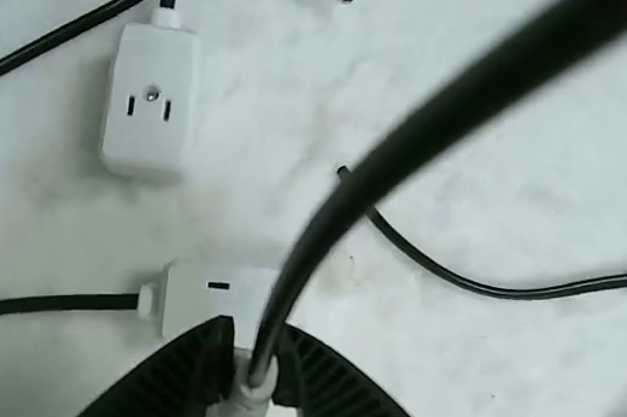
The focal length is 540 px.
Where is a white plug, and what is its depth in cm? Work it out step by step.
Pixel: (152, 92)
Edges: (139, 177), (164, 9)
Size in pixels = sqrt((164 - 139)^2 + (177 - 9)^2) = 170 px
True size ≈ 6.0 cm
Depth = focal length * true size / size in pixels = 540 * 6.0 / 170 = 19.1 cm
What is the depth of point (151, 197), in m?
0.198
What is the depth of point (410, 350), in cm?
19.5
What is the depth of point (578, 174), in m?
0.211
